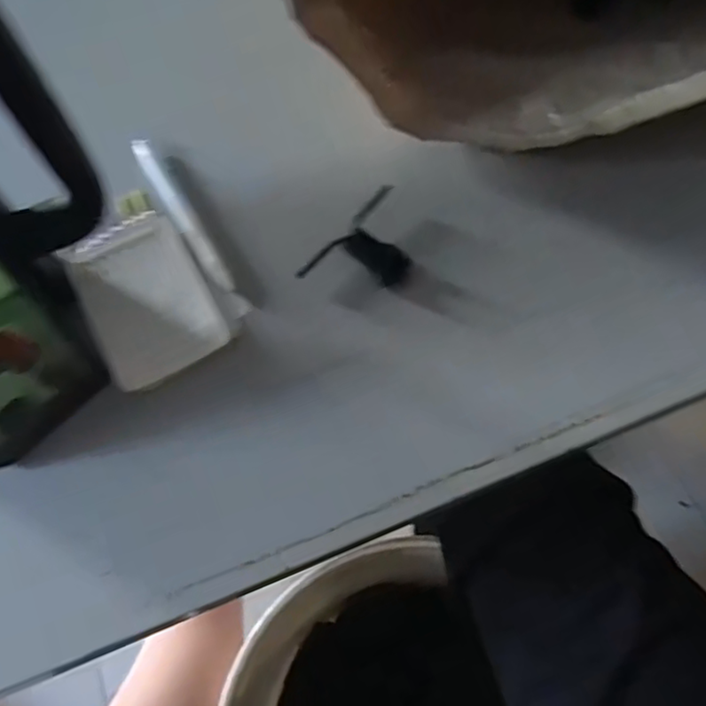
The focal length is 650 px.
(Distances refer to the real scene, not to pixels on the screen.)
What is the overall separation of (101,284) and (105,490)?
126 mm

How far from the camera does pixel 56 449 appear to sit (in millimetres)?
359

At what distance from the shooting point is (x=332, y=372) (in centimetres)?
37.6

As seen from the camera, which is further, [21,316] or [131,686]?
[131,686]

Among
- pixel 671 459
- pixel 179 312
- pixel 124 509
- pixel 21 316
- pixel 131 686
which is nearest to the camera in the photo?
pixel 21 316

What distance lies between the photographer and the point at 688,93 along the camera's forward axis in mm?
384

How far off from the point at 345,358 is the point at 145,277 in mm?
135

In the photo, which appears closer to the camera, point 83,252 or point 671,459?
point 83,252

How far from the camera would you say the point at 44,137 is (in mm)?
316

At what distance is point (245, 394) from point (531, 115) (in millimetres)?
268

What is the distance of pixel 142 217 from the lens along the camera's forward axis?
419 mm

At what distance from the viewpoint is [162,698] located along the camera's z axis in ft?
1.638

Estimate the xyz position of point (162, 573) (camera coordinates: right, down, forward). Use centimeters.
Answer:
(-9.9, 11.5, 33.6)

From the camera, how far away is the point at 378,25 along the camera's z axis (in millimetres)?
472

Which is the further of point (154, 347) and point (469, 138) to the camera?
point (469, 138)

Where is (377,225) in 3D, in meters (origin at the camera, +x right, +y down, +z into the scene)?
(0.015, -0.080, 0.406)

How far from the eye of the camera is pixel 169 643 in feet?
1.805

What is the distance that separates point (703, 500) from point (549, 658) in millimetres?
572

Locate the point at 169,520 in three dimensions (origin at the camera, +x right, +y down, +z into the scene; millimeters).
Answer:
(-99, 90, 348)

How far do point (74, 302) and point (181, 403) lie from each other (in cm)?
9.4

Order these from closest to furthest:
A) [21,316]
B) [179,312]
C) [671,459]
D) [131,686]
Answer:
[21,316]
[179,312]
[131,686]
[671,459]

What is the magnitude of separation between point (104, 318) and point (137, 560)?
0.142 m

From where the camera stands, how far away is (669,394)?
0.362 m
